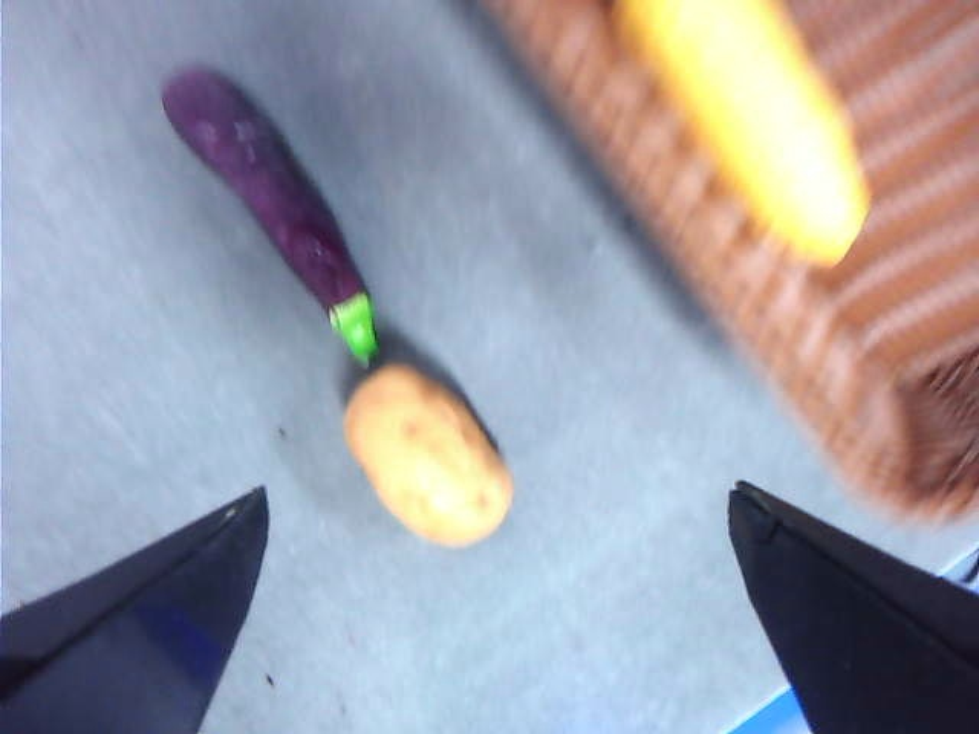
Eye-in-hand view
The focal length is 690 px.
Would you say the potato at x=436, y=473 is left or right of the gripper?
left

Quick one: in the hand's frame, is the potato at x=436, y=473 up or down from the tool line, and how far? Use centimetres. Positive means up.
-8.3

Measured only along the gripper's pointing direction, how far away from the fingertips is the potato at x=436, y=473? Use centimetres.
16.2

